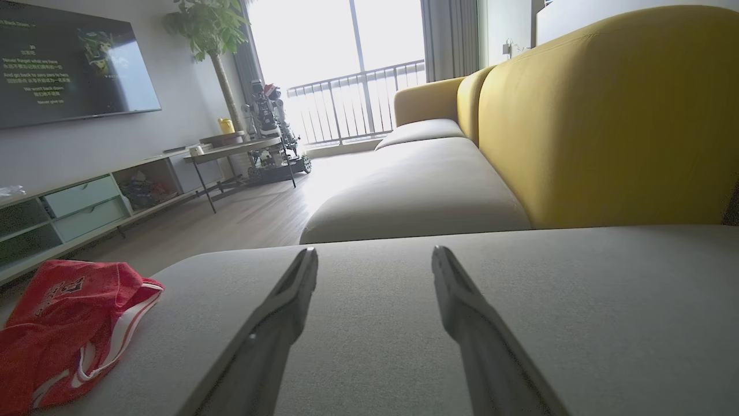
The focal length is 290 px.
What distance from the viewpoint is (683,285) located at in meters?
0.28

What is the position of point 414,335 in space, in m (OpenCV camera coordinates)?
(0.044, 0.124, 0.277)

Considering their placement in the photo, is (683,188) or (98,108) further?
(98,108)

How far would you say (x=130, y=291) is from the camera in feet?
1.25

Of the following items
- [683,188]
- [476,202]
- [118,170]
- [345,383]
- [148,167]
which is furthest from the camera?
[148,167]

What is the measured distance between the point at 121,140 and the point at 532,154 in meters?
2.69

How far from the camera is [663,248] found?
0.35 m

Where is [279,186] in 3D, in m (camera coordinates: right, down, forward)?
(-0.805, -0.183, 2.546)

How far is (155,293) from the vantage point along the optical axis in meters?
0.40

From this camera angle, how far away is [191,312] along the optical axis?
385mm

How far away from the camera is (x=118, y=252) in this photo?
5.809 ft

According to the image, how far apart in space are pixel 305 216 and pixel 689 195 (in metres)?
1.60

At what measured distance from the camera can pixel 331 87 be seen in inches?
130.67

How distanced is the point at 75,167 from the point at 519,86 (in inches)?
100.68

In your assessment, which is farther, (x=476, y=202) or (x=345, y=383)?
(x=476, y=202)

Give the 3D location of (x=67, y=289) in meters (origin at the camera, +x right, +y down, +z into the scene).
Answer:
(-0.391, 0.106, 0.351)

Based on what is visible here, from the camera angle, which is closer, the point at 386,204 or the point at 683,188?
the point at 683,188

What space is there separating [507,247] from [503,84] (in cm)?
66.3

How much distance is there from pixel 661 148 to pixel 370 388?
539 millimetres

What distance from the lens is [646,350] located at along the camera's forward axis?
22.3 centimetres

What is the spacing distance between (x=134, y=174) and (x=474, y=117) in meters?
2.43

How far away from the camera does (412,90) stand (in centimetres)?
240.6

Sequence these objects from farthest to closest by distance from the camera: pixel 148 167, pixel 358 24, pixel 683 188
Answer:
pixel 358 24 > pixel 148 167 > pixel 683 188
